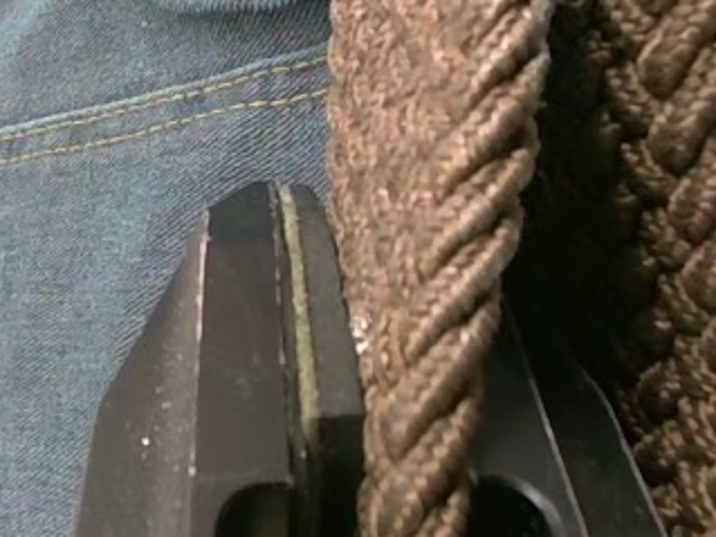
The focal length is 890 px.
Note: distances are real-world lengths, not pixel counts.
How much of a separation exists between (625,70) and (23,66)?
0.187 m

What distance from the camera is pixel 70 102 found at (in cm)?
20.2

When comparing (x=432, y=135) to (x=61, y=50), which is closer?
(x=432, y=135)

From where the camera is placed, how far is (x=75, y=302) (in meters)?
0.186

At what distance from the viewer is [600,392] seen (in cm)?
6.5

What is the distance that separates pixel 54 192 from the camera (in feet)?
0.649

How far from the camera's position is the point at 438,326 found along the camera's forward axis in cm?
5.8

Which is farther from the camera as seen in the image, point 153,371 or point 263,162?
point 263,162

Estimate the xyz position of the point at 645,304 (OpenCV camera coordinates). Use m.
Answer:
(0.020, 0.002, 0.066)

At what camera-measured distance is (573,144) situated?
0.067 meters

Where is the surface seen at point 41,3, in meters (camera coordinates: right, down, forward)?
(-0.082, -0.068, 0.218)

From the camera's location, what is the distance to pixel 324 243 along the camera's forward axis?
73 mm

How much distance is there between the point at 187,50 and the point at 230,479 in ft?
0.459

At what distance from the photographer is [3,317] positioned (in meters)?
0.201

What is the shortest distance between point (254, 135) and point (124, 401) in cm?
10.3

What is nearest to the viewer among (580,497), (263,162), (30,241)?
(580,497)

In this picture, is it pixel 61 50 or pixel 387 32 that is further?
pixel 61 50

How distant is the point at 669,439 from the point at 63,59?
0.180 meters

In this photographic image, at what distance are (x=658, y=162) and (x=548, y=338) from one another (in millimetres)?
15

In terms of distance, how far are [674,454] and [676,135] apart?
0.074 ft

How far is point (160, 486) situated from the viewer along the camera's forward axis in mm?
57

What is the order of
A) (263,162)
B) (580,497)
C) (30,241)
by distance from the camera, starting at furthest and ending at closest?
(30,241)
(263,162)
(580,497)

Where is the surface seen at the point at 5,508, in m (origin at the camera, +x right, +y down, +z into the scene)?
(-0.074, 0.050, 0.187)
